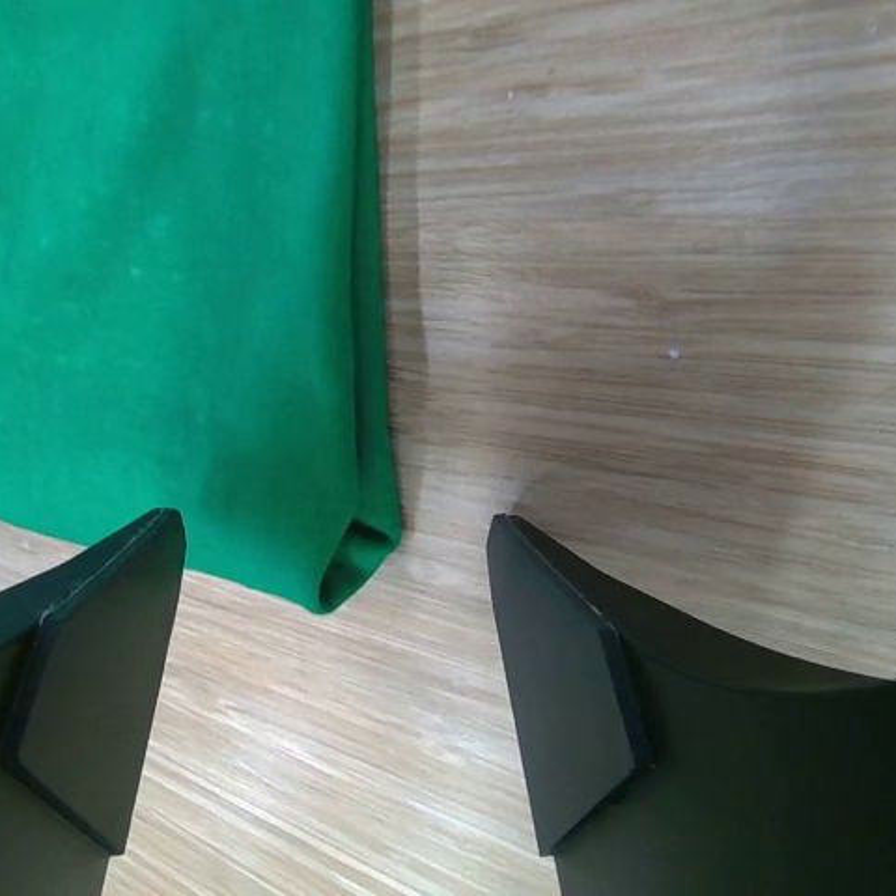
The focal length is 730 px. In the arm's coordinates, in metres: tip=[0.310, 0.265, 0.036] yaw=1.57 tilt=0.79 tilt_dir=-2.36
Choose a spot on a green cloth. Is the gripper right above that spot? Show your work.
Green cloth: pixel (90, 215)
Where the gripper would land: (354, 520)
Offset right in the picture ≈ -0.079 m
Offset up in the picture ≈ 0.060 m
Picture right, in the arm's axes = (cos(yaw), sin(yaw)) = (cos(1.57), sin(1.57)) = (0.001, 1.000)
Picture up, in the arm's axes = (-sin(yaw), cos(yaw)) = (-1.000, 0.001)
Move = offset right * picture right + offset up * picture up = -0.079 * (0.001, 1.000) + 0.060 * (-1.000, 0.001) = (-0.060, -0.079) m
New position = tip + move = (0.310, 0.265) + (-0.060, -0.079) = (0.250, 0.186) m
Length of the move = sqrt((-0.060)^2 + (-0.079)^2) = 0.099 m
Lined up (within 0.02 m)? 0.099 >= 0.02, so no
